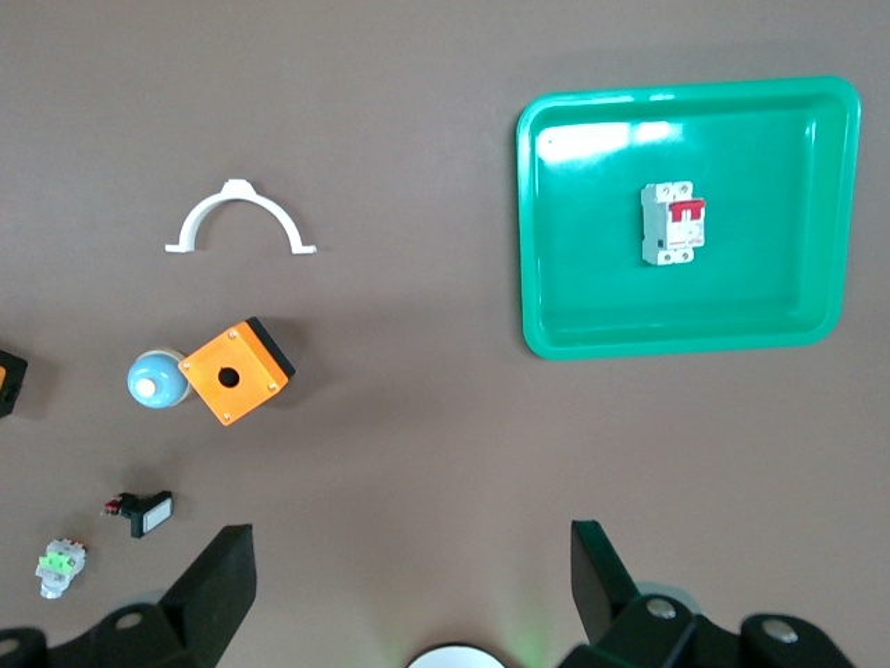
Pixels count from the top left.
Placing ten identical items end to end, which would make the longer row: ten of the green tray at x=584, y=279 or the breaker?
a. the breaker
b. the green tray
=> b
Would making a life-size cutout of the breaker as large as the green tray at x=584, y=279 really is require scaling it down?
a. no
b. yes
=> a
